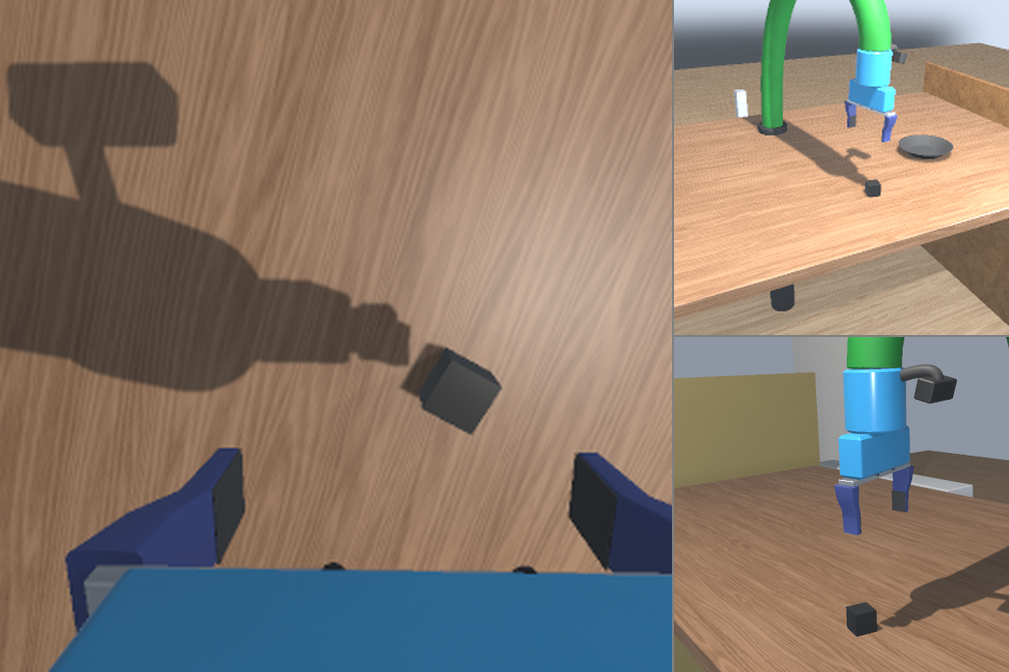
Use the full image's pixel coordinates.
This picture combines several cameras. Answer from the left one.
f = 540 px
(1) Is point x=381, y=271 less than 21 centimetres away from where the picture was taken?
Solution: Nope.
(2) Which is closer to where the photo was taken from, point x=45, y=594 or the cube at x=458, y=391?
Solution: Should be the cube at x=458, y=391.
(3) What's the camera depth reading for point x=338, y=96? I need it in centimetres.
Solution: Looks like 26.8 centimetres.
